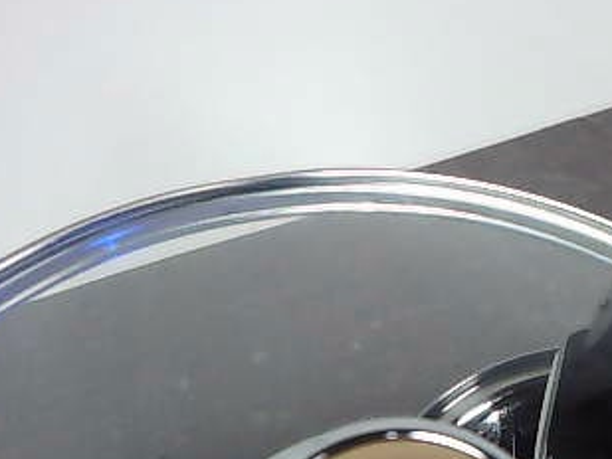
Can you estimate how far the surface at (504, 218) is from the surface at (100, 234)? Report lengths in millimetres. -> 97 millimetres
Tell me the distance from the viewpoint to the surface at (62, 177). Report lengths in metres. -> 0.849 metres
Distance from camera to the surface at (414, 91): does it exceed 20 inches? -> yes
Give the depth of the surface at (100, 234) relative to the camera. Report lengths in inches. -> 8.5 inches
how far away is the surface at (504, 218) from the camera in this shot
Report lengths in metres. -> 0.222 metres
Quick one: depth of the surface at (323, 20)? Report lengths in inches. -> 33.3 inches
